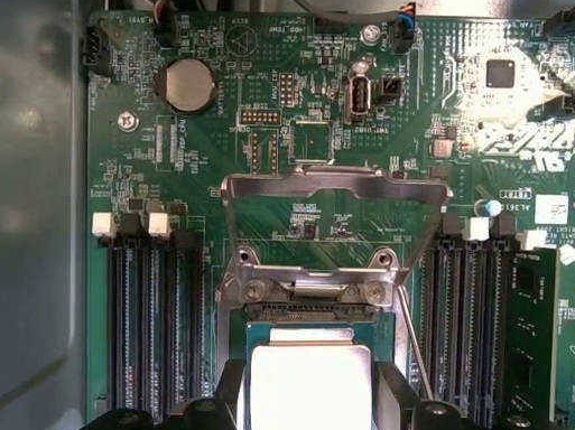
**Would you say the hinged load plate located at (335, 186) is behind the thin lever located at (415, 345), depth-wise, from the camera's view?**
No.

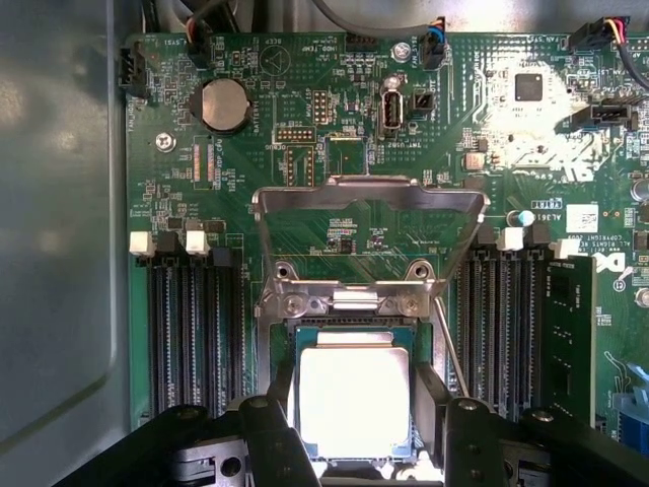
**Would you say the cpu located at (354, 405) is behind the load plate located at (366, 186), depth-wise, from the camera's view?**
Yes.

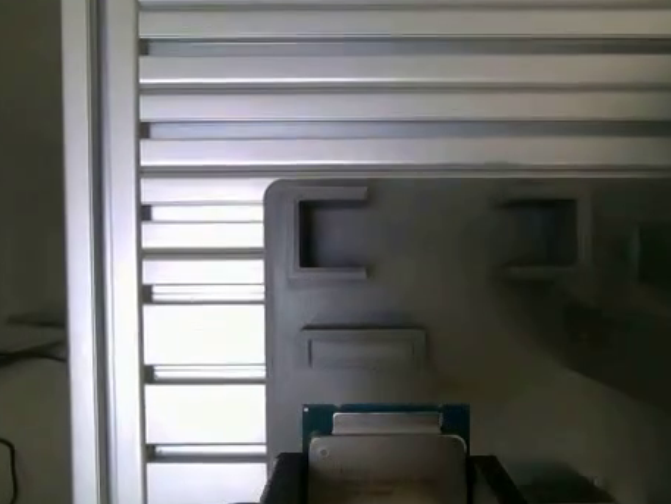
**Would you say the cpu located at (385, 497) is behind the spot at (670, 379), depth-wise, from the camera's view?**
No.

